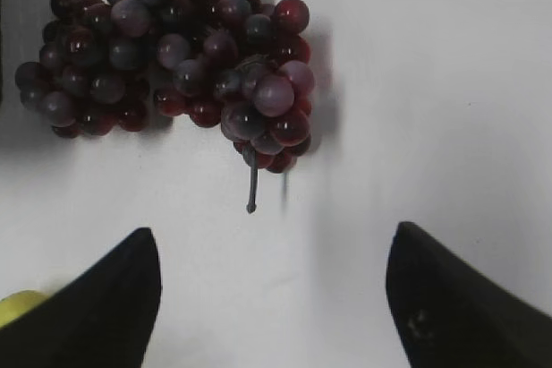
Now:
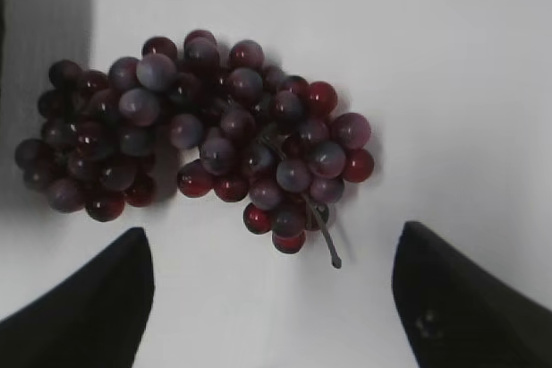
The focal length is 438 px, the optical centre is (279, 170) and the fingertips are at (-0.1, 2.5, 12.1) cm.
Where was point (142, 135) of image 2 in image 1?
[132, 50]
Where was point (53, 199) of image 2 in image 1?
[46, 113]
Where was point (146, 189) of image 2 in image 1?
[138, 114]
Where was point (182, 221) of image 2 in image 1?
[173, 148]
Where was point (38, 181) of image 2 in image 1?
[34, 98]
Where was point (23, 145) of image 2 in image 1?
[22, 67]
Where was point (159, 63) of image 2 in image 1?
out of view
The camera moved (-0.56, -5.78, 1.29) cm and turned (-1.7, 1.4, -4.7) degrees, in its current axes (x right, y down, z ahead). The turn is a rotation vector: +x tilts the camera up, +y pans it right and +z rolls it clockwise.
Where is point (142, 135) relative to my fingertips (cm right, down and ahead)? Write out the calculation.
In image 1: (132, 50)
Lens distortion: small
Without the rotation = (132, 50) rotated by (1.7, -1.4, 4.7) degrees = (130, 23)
Parallax in y = 23 - 135 = -112 px
Pixels from centre = 23 - 170 = -147 px
Depth = (focal length * move down - pixels from centre * move ahead) / parallax = (438 * (-5.78) - (-147) * 1.29) / (-112) = (-2531.64 - (-189.63)) / (-112) = -2342.01 / (-112) = 20.9 cm
Right of the camera = (x - centre x) * depth / focal length = (142 - 279) * 20.9 / 438 = -6.5 cm
Down from the camera = (y - centre y) * depth / focal length = (135 - 170) * 20.9 / 438 = -1.7 cm
Offset = (right, down, depth) - fingertips = (-6.5, -1.7, 20.9) - (-0.1, 2.5, 12.1) = (-6.4, -4.2, 8.8) cm
If I closed now, would that point be between the fingertips? no
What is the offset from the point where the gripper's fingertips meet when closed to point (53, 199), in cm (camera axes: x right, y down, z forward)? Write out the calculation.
In image 1: (46, 113)
Lens distortion: small
Without the rotation = (46, 113) rotated by (1.7, -1.4, 4.7) degrees = (37, 79)
Parallax in y = 79 - 199 = -120 px
Pixels from centre = 79 - 170 = -91 px
Depth = (focal length * move down - pixels from centre * move ahead) / parallax = (438 * (-5.78) - (-91) * 1.29) / (-120) = (-2531.64 - (-117.39)) / (-120) = -2414.25 / (-120) = 20.1 cm
Right of the camera = (x - centre x) * depth / focal length = (53 - 279) * 20.1 / 438 = -10.4 cm
Down from the camera = (y - centre y) * depth / focal length = (199 - 170) * 20.1 / 438 = 1.3 cm
Offset = (right, down, depth) - fingertips = (-10.4, 1.3, 20.1) - (-0.1, 2.5, 12.1) = (-10.3, -1.2, 8.0) cm
If I closed now, would that point be between the fingertips? no
